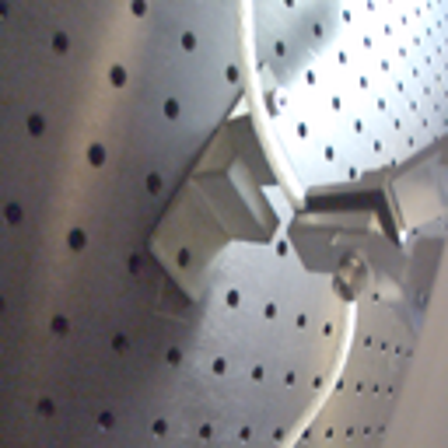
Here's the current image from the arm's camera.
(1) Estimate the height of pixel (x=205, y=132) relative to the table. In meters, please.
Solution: 0.000
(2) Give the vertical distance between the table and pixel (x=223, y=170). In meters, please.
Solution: 0.025
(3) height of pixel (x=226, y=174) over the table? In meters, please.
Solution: 0.027
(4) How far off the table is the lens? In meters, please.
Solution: 0.133
